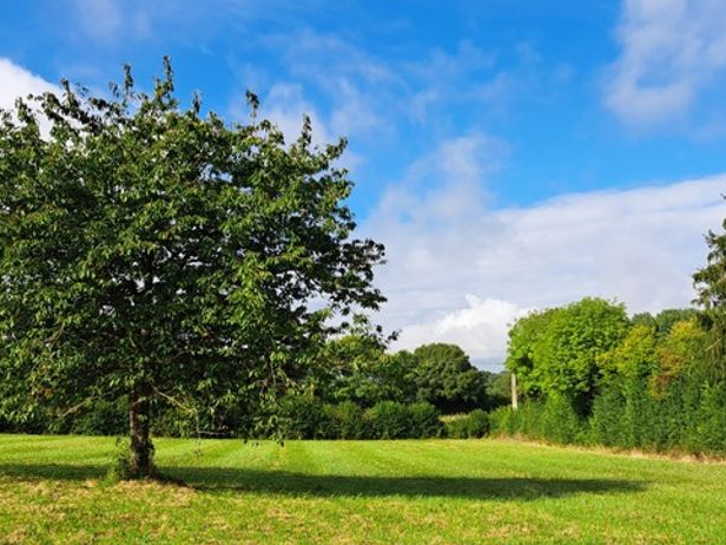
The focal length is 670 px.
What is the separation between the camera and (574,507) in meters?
13.5

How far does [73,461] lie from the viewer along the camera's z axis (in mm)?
22212

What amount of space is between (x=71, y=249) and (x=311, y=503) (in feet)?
23.5

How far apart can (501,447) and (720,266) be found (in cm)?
1715

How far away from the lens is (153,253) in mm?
14992

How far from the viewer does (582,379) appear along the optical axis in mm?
49070

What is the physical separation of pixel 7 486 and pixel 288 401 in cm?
614

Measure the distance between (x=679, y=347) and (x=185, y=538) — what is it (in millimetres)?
46208

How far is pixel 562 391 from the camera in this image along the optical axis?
49.9 metres

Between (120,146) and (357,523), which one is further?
(120,146)

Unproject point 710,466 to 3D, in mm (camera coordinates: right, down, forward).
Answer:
(14626, 8146, 26454)

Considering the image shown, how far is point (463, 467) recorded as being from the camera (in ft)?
82.4

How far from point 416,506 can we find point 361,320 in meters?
4.25

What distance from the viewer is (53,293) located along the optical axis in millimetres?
13511

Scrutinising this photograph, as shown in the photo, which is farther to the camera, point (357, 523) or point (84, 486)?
point (84, 486)

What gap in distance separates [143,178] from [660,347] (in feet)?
145

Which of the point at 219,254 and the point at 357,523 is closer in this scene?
the point at 357,523

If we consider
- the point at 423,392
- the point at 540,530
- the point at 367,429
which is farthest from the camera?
the point at 423,392

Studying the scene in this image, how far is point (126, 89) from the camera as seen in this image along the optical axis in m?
16.1

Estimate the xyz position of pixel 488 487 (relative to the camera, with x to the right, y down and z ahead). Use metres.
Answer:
(3.45, 5.91, 17.68)

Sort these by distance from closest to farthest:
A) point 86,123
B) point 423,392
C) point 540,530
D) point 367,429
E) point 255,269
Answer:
point 540,530 < point 255,269 < point 86,123 < point 367,429 < point 423,392

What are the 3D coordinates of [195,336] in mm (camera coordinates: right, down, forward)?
(-3624, 1440, 14858)

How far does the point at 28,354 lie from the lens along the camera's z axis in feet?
44.9
